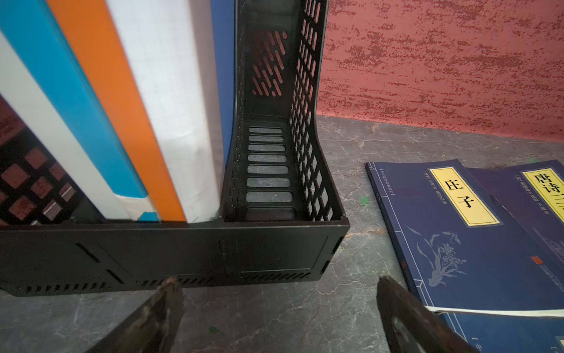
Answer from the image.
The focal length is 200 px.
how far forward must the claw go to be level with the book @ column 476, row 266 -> 7.3 centimetres
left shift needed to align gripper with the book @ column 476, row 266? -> no
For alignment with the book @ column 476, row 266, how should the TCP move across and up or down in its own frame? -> right: 19.5 centimetres, down: 7.6 centimetres
